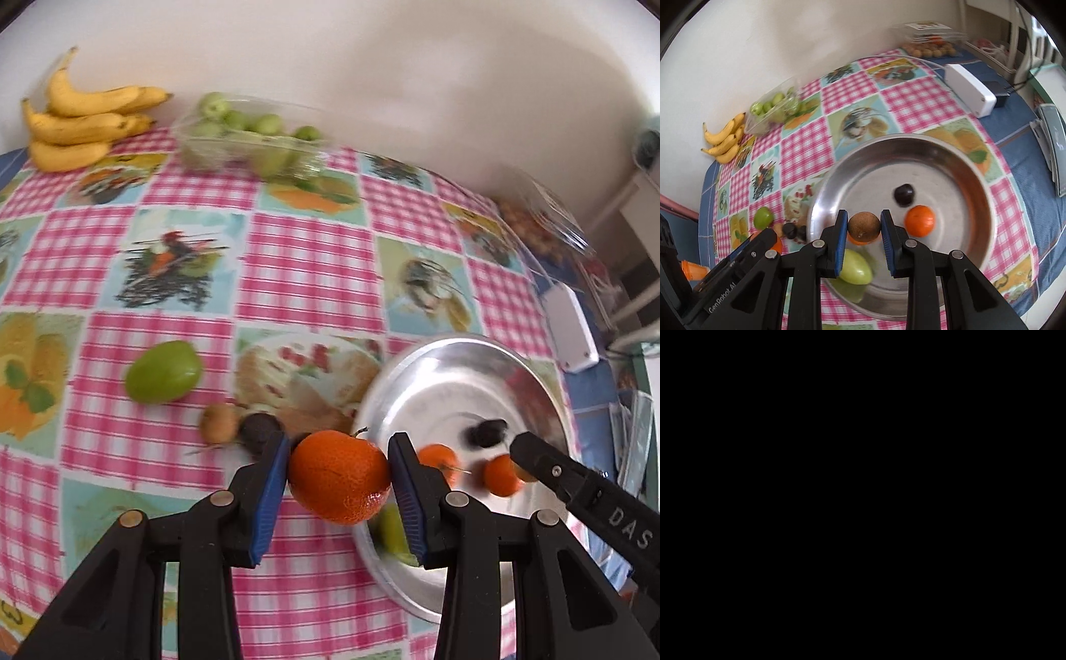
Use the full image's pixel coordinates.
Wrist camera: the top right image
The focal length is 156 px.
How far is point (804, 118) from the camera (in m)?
0.327
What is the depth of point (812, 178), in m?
0.259
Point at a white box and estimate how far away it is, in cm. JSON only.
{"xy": [971, 89], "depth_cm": 18.4}
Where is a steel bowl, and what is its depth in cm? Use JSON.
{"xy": [975, 203], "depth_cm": 15.3}
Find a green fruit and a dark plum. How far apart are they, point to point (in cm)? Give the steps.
Green fruit: pixel (857, 270), depth ≈ 15.6 cm
Dark plum: pixel (903, 194), depth ≈ 17.8 cm
Difference in the image plane ≈ 10.3 cm
Depth difference = 17.8 - 15.6 = 2.2 cm
Distance = sqrt(difference in the image plane^2 + depth difference^2) = sqrt(10.3^2 + 2.2^2) = 10.5 cm
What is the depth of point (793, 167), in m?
0.285
